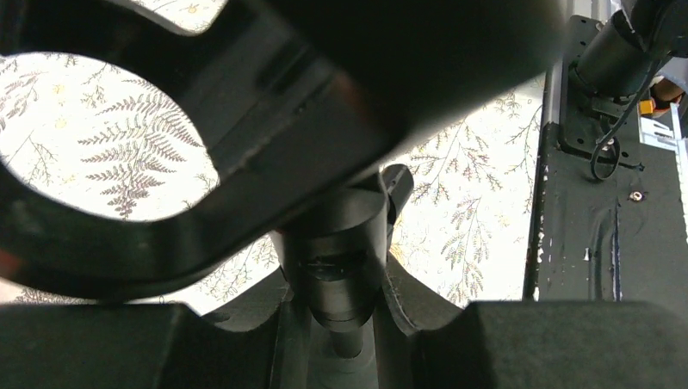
Is the surface at (19, 84) less than 0.2 meters out from the lens? Answer yes or no. -> no
Which is nearer in depth, the surface at (618, 102) or the surface at (257, 290)? -> the surface at (257, 290)
Compare the depth of the surface at (423, 147) and the surface at (673, 358); which is closer to the camera? -> the surface at (673, 358)
